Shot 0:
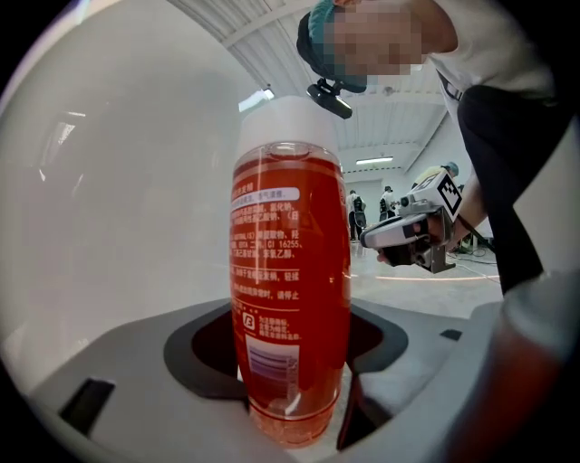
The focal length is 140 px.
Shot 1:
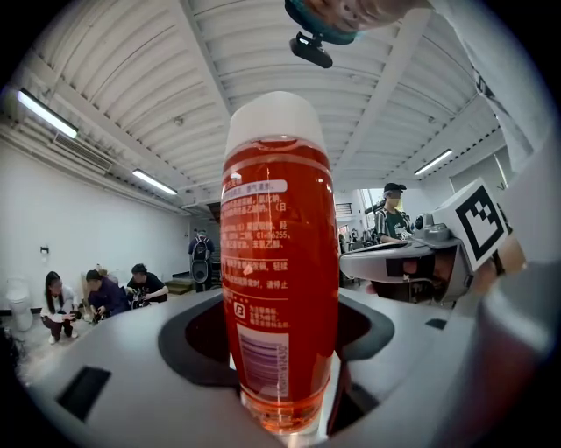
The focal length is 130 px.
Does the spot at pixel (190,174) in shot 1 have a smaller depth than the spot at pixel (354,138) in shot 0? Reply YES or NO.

YES

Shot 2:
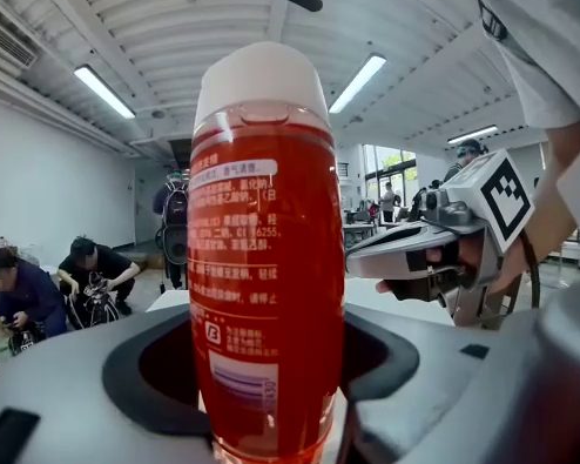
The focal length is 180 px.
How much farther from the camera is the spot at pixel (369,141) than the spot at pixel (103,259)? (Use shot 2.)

~2.67m

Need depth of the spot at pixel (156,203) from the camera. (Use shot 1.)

~2.94m

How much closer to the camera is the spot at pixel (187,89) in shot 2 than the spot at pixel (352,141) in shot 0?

1.59m

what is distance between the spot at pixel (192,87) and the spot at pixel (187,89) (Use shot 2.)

~0.10m

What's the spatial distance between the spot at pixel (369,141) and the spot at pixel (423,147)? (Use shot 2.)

~1.83m

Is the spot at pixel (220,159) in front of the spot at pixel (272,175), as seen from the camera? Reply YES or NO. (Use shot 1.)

NO

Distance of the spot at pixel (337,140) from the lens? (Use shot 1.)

~2.04m

